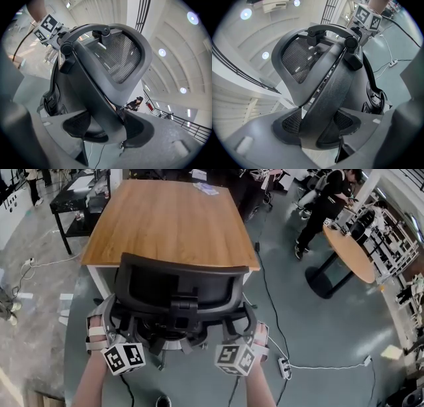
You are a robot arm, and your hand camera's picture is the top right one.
Query: Determine the additional camera distance of the spot at (274, 75) over the spot at (276, 107).
Result: 223 cm
Query: hey which is further back, the spot at (303, 113) or the spot at (275, 74)
Result: the spot at (275, 74)
Query: Need depth of the spot at (284, 103) from the camera.
Result: 211 cm
Query: What is the depth value of the spot at (285, 94)?
Result: 289 cm
